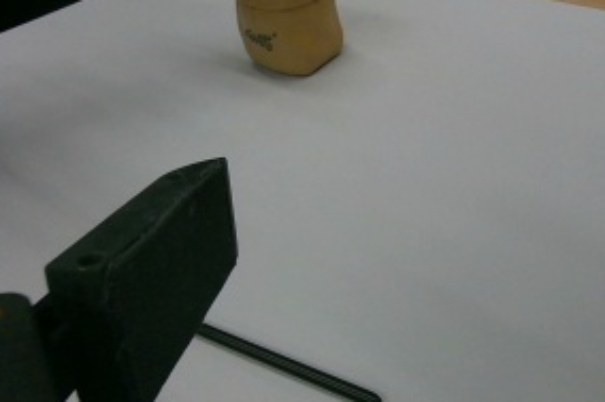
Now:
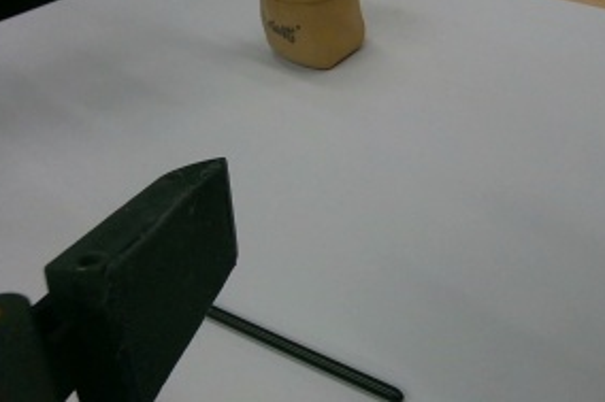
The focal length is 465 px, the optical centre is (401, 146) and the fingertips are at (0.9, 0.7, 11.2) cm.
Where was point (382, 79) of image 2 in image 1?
[362, 84]
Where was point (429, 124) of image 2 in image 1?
[410, 126]
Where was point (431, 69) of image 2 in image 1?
[411, 71]
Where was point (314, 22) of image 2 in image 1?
[290, 29]
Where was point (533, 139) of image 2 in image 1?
[518, 139]
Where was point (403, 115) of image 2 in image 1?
[384, 119]
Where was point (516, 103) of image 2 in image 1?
[499, 103]
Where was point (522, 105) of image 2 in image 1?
[506, 104]
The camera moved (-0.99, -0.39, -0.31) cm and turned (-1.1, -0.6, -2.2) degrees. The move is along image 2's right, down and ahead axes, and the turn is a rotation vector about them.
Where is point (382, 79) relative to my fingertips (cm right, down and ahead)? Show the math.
Match in image 1: (362, 84)
Lens distortion: small
Corrected for the turn = (362, 84) rotated by (1.1, 0.6, 2.2) degrees = (369, 74)
Disparity in x = 369 - 382 = -13 px
Pixels from centre = 369 - 401 = -32 px
Depth = (focal length * move right - pixels from centre * move ahead) / disparity = (465 * (-0.99) - (-32) * (-0.31)) / (-13) = (-460.35 - 9.92) / (-13) = -470.27 / (-13) = 36.2 cm
Right of the camera = (x - centre x) * depth / focal length = (382 - 401) * 36.2 / 465 = -1.5 cm
Down from the camera = (y - centre y) * depth / focal length = (79 - 146) * 36.2 / 465 = -5.2 cm
From the fingertips = (right, down, depth) - fingertips = (-1.5, -5.2, 36.2) - (0.9, 0.7, 11.2) = (-2.4, -5.9, 25.0) cm
Between the fingers? no
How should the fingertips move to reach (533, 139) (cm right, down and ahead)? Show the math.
Match in image 1: (518, 139)
Lens distortion: small, but the shift is too small to rely on once the turn is undone
Estimated depth: about 29.7 cm
Right of the camera = (x - centre x) * depth / focal length = (533 - 401) * 29.7 / 465 = 8.4 cm
Down from the camera = (y - centre y) * depth / focal length = (139 - 146) * 29.7 / 465 = -0.4 cm
From the fingertips = (right, down, depth) - fingertips = (8.4, -0.4, 29.7) - (0.9, 0.7, 11.2) = (7.5, -1.1, 18.5) cm
Between the fingers? no
